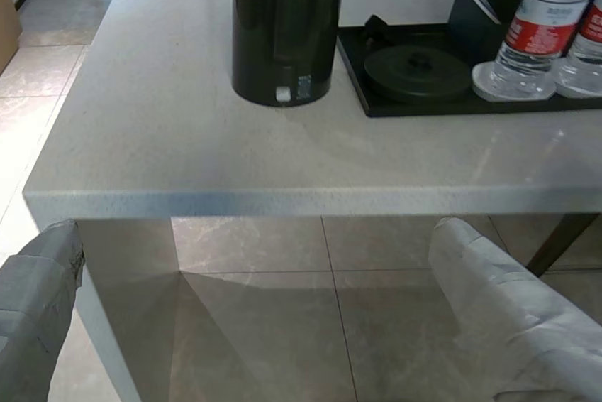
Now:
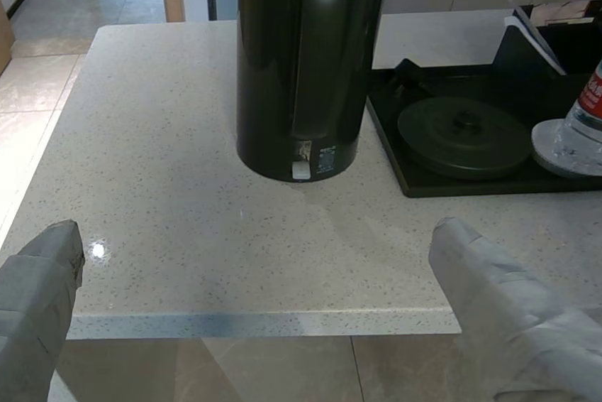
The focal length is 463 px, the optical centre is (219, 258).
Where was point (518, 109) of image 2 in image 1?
[463, 54]
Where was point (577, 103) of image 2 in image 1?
[504, 42]
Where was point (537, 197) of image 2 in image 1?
[473, 118]
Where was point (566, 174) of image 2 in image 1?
[497, 100]
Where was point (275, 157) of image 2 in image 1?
[262, 85]
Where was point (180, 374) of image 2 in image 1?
[179, 328]
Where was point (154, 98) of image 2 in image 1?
[162, 49]
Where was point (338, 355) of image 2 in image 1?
[325, 312]
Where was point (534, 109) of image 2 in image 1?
[477, 55]
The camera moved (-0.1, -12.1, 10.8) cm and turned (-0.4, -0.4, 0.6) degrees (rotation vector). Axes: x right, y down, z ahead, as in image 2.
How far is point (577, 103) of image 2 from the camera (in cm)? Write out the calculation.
Same point in image 1: (504, 42)
Lens distortion: small
Without the rotation = (504, 42) rotated by (0.4, 0.4, -0.6) degrees = (507, 34)
Disparity in x = 507 - 577 = -70 px
Pixels from centre = 507 - 219 = 288 px
Depth = (focal length * move right - pixels from centre * move ahead) / disparity = (463 * (-0.1) - 288 * 10.8) / (-70) = (-46.3 - 3110.4) / (-70) = -3156.7 / (-70) = 45.1 cm
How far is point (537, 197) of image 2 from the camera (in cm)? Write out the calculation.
Same point in image 1: (473, 118)
Lens distortion: small
Without the rotation = (473, 118) rotated by (0.4, 0.4, -0.6) degrees = (476, 111)
Disparity in y = 111 - 197 = -86 px
Pixels from centre = 111 - 258 = -147 px
Depth = (focal length * move down - pixels from centre * move ahead) / disparity = (463 * (-12.1) - (-147) * 10.8) / (-86) = (-5602.3 - (-1587.6)) / (-86) = -4014.7 / (-86) = 46.7 cm
